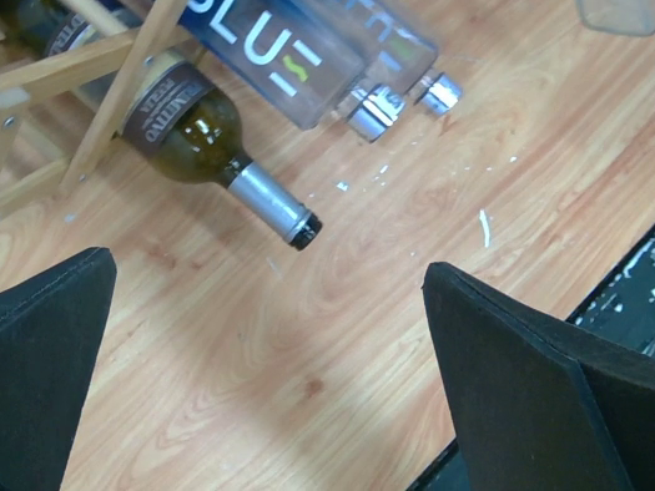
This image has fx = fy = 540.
If you flipped this picture across its vertical axis, on which side of the green wine bottle @ (180, 128) would the blue bottle @ (327, 55) be: left or right? -> left
Were the blue bottle @ (327, 55) swapped with the green wine bottle @ (180, 128), would the blue bottle @ (327, 55) move toward the right side of the frame? -> no
Panning which way, left or right, would bring the silver cap @ (437, 91) through the centre of the view before it exits? -> right
